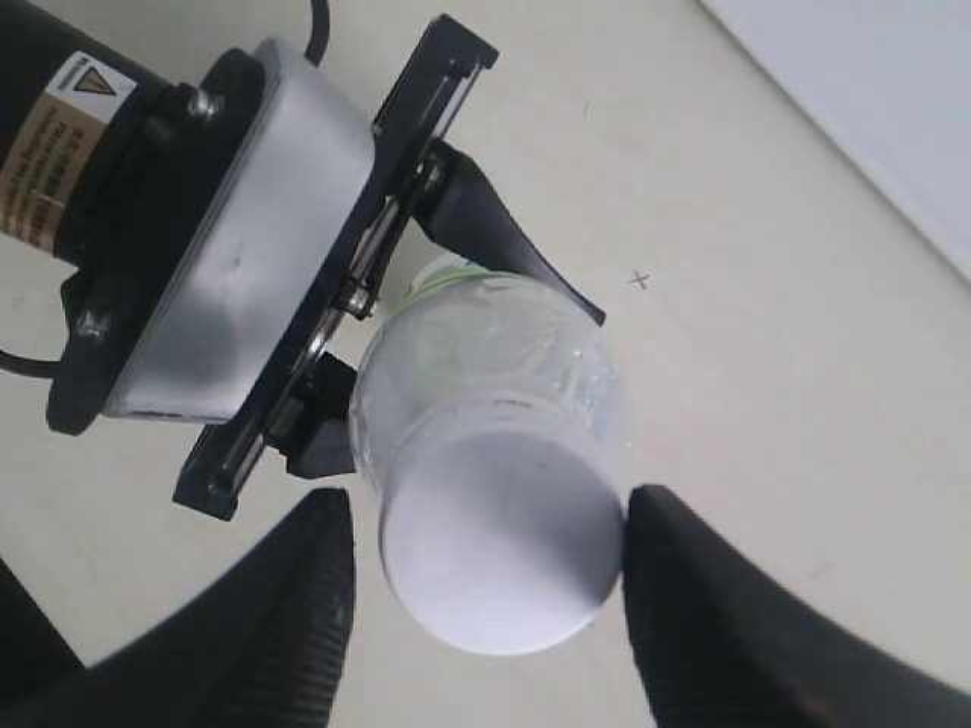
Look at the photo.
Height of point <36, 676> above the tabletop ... 0 mm
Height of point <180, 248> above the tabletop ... 218 mm
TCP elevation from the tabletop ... 227 mm
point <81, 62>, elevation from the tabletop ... 170 mm
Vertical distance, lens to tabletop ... 347 mm
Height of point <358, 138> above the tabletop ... 210 mm
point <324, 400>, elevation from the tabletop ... 121 mm
